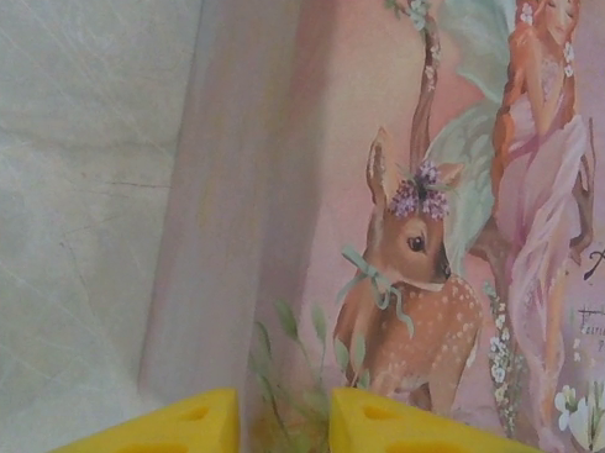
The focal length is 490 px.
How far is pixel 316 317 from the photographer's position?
3.66 inches

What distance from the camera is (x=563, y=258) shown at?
0.143 m

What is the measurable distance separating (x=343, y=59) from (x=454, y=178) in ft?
0.127

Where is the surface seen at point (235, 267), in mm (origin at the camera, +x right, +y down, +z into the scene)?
(-15, 9, 109)

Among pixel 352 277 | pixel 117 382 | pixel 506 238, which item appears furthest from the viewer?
pixel 117 382

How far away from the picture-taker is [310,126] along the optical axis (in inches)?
3.80

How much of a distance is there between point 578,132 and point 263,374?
0.402 feet

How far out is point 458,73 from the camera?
0.385 ft

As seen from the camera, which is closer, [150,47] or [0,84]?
[0,84]

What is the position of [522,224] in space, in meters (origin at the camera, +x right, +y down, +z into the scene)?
(0.059, -0.001, 0.131)

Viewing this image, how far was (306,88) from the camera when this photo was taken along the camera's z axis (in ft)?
0.321

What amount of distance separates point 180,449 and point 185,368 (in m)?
0.062

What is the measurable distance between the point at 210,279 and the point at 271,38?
0.197ft

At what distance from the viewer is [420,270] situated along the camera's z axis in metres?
0.108

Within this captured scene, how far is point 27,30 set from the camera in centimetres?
13.9

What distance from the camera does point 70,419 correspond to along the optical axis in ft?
0.477

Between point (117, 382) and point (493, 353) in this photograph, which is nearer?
point (493, 353)

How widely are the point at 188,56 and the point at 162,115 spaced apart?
2.4 centimetres

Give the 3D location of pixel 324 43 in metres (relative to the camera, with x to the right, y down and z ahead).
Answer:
(0.004, -0.037, 0.099)

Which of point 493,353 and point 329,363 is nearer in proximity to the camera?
point 329,363

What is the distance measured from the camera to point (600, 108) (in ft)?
0.518

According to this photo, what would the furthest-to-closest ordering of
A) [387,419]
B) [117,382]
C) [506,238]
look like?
[117,382]
[506,238]
[387,419]

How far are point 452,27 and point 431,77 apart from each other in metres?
0.016
